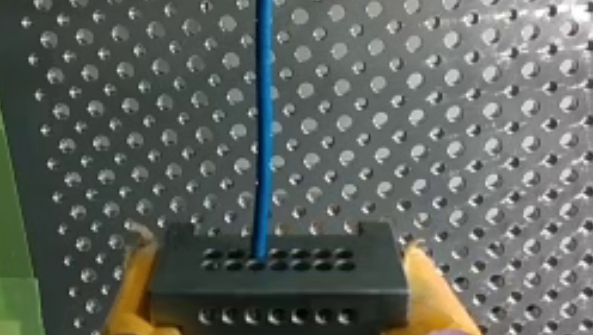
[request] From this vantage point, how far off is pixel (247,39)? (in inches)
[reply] Roughly 15.5 in.
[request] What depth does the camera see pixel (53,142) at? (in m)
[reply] 0.409 m, roughly.
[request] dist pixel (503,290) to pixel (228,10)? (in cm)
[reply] It comes to 22.5 cm.
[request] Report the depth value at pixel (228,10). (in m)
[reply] Somewhere near 0.390 m.
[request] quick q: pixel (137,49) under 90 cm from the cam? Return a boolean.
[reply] True
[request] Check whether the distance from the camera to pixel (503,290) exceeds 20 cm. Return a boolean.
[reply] True
